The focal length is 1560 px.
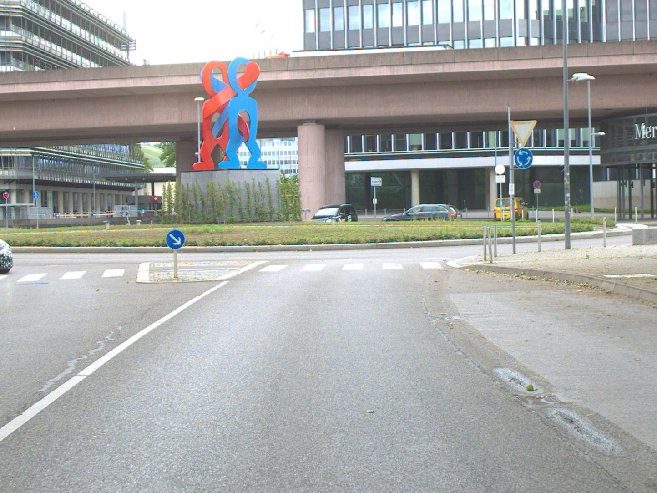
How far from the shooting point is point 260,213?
224ft

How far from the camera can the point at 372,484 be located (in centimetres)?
882

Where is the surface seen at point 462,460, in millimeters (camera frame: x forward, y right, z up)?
(9646, 832, -1316)

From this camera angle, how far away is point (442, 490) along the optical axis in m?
8.67

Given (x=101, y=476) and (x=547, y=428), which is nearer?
(x=101, y=476)

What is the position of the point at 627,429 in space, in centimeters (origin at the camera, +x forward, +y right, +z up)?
(1101, 211, -128)

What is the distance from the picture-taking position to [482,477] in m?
9.07

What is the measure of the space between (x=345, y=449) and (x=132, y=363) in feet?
19.0

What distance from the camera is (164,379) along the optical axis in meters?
14.1

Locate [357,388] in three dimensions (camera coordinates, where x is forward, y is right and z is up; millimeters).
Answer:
(13540, 249, -1219)

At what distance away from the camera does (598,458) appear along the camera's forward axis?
989 centimetres

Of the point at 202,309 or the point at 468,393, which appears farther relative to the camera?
the point at 202,309

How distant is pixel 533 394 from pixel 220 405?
271 centimetres

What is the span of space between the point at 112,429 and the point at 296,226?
48.7 metres

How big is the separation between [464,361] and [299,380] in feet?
8.10

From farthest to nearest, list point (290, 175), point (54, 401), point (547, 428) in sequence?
1. point (290, 175)
2. point (54, 401)
3. point (547, 428)

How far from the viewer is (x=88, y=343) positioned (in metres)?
17.8

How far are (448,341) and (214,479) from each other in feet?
32.0

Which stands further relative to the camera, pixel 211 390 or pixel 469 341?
pixel 469 341

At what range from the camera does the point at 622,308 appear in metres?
22.9

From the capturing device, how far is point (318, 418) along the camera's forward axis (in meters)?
11.5

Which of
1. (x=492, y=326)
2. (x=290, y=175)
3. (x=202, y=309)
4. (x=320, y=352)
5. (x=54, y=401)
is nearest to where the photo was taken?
(x=54, y=401)

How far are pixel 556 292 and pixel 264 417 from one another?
1597 centimetres
